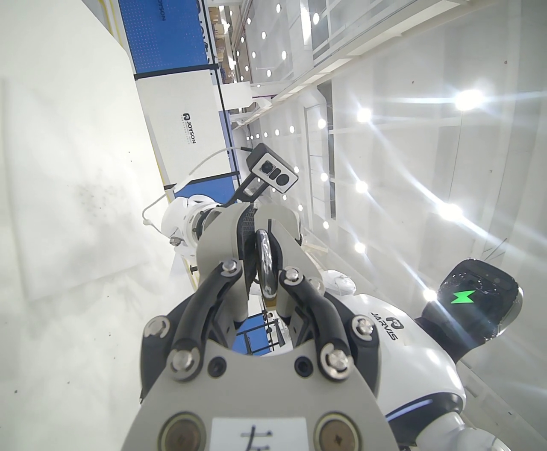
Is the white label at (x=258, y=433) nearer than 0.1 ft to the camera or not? no
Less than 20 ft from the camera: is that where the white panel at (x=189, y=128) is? yes
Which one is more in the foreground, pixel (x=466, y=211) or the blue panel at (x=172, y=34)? blue panel at (x=172, y=34)
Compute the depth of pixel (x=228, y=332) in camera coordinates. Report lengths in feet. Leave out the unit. 0.3
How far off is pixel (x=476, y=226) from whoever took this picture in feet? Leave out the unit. 9.6
